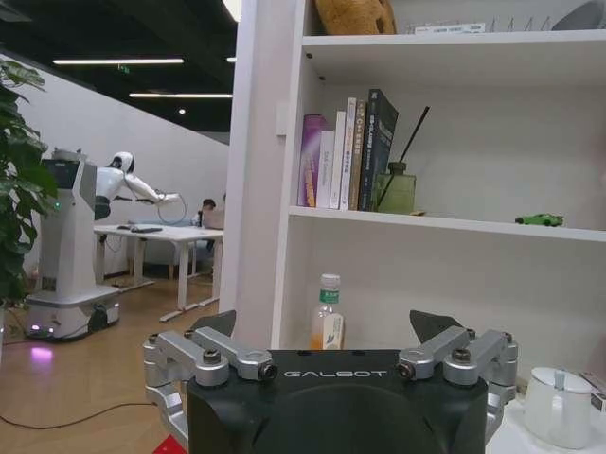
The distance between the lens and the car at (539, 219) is 0.72 m.
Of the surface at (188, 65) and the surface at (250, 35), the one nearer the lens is the surface at (250, 35).
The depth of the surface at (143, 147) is 4.68 m.
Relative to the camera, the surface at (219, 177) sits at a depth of 6.23 m.
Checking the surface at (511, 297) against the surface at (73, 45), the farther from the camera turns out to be the surface at (73, 45).
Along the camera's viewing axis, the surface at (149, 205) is 4.43 m out.
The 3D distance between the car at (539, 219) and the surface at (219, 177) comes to 5.89 m.
